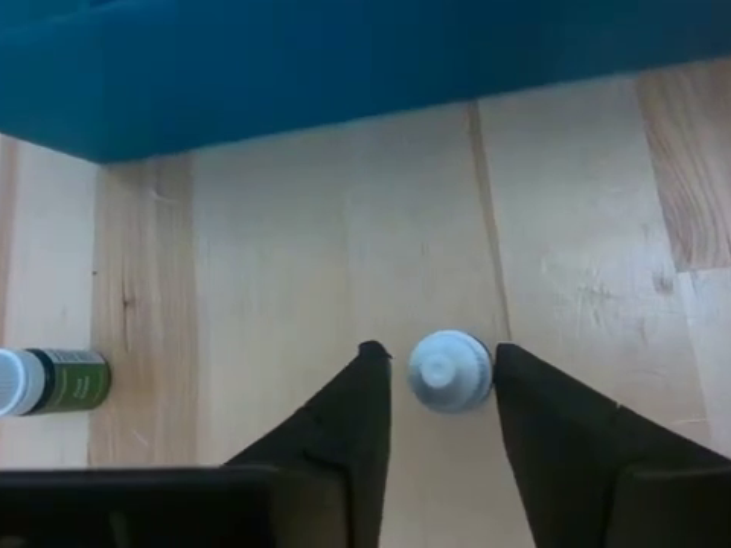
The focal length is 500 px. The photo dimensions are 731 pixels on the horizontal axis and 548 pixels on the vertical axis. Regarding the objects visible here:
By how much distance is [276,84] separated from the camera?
12.8 cm

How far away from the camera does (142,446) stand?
15.3 cm

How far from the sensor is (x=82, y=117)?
0.14 m

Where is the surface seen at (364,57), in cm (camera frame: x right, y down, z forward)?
(0.0, -5.1, 11.7)

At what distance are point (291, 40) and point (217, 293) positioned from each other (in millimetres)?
80

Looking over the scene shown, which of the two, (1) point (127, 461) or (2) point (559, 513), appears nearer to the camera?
(2) point (559, 513)

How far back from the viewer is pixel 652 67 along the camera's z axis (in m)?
0.13

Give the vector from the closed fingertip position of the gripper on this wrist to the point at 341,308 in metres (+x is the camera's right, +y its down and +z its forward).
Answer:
(-0.024, -0.010, 0.037)

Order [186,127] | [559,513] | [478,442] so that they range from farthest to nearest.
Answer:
[186,127]
[478,442]
[559,513]

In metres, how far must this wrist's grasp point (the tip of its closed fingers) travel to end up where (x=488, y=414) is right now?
0.03

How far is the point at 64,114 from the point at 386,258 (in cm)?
9.5

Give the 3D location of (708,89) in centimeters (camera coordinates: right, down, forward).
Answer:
(9.3, -5.0, 12.8)

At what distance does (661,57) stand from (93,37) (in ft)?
0.45

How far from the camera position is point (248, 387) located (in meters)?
0.15

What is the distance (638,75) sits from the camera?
134 millimetres

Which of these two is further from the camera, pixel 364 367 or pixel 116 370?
pixel 116 370

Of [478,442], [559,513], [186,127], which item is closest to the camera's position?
[559,513]

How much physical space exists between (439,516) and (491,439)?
2.4 cm

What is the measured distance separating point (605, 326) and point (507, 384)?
47mm

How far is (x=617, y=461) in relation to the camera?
0.188 ft

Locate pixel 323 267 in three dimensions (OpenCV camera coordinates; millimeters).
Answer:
(-12, -2, 149)

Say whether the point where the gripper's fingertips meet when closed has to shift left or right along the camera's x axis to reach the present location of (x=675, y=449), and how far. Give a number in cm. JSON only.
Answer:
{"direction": "right", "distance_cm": 2.1}

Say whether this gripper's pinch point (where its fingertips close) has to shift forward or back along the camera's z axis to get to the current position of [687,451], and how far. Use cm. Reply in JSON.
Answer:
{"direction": "back", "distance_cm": 5.0}

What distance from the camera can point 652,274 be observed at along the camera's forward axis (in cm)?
12.3

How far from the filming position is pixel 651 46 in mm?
122

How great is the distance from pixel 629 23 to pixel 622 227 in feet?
0.16

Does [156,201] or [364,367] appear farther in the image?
[156,201]
